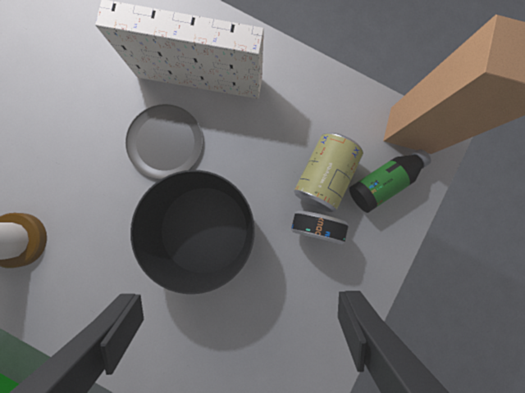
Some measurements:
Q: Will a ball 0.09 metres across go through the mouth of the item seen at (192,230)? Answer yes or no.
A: yes
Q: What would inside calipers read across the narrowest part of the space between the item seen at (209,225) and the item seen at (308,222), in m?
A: 0.06
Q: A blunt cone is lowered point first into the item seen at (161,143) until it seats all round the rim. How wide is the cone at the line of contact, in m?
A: 0.13
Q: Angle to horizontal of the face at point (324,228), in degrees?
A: 1
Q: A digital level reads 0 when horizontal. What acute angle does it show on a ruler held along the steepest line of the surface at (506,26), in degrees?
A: 0
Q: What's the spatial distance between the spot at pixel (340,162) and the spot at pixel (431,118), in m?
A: 0.13
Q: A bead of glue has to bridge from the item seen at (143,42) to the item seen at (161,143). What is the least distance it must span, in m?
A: 0.04
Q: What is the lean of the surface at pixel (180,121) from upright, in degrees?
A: 88
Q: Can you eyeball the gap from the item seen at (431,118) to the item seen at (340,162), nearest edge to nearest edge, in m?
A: 0.06
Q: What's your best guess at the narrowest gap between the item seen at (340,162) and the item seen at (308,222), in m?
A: 0.01
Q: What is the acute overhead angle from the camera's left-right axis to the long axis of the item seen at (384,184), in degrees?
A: 33
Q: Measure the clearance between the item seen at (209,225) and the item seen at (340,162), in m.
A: 0.08
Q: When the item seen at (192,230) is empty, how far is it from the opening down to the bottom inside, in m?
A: 0.09
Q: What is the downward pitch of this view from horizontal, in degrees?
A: 84
